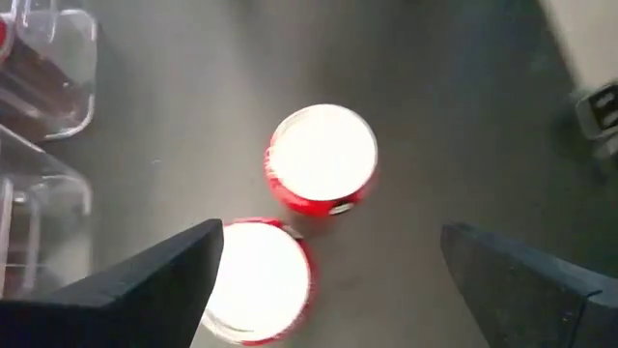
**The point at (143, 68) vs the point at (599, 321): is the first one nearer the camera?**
Nope

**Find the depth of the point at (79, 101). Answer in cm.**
30.0

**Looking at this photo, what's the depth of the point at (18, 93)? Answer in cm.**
29.6

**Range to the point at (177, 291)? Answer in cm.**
7.7

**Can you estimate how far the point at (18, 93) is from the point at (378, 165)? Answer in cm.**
35.0

